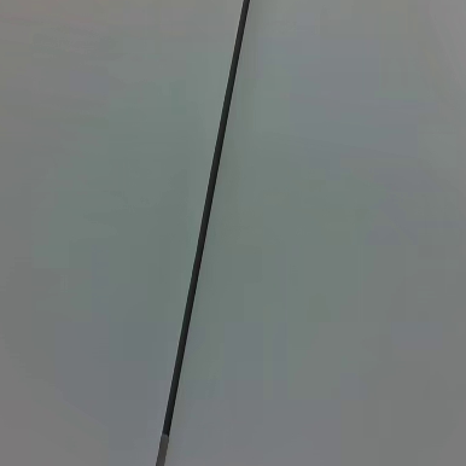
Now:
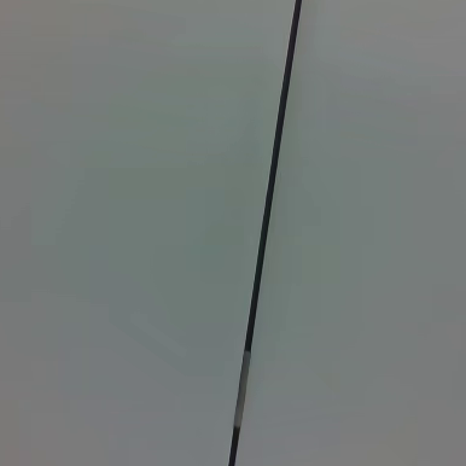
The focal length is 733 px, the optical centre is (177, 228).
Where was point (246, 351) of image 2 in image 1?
[165, 435]
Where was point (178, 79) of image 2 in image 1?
[105, 144]
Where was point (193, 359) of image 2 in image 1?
[106, 444]
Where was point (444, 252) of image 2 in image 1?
[373, 338]
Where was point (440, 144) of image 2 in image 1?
[370, 225]
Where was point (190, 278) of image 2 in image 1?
[107, 354]
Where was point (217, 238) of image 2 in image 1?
[139, 313]
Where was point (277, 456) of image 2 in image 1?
out of view
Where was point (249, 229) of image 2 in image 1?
[173, 305]
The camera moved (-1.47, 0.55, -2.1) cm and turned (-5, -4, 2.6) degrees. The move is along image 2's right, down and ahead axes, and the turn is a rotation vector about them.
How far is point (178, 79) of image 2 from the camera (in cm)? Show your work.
Match in image 1: (105, 144)
Lens distortion: small
With the camera's turn undone = (105, 144) rotated by (5, 4, -2.6) degrees = (151, 81)
Parallax in x = 151 − 178 = -27 px
Pixels from centre = 151 − 177 = -26 px
Depth = (focal length × move right − pixels from centre × move ahead) ÷ parallax = (733 × (-1.47) − (-26) × (-2.1)) ÷ (-27) = (-1077.51 − 54.6) ÷ (-27) = -1132.11 ÷ (-27) = 41.9 cm
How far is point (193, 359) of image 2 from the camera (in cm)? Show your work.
Match in image 1: (106, 444)
Lens distortion: small
With the camera's turn undone = (106, 444) rotated by (5, 4, -2.6) degrees = (167, 377)
Parallax in x = 167 − 193 = -26 px
Pixels from centre = 167 − 177 = -10 px
Depth = (focal length × move right − pixels from centre × move ahead) ÷ parallax = (733 × (-1.47) − (-10) × (-2.1)) ÷ (-26) = (-1077.51 − 21) ÷ (-26) = -1098.51 ÷ (-26) = 42.3 cm
